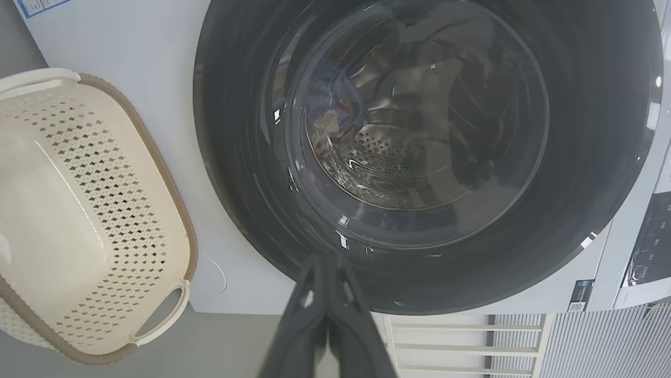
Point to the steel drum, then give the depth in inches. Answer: <375, 162>, 16.6 inches
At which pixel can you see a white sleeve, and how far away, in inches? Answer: Not in the image.
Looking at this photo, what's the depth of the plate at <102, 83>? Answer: No plate in view.
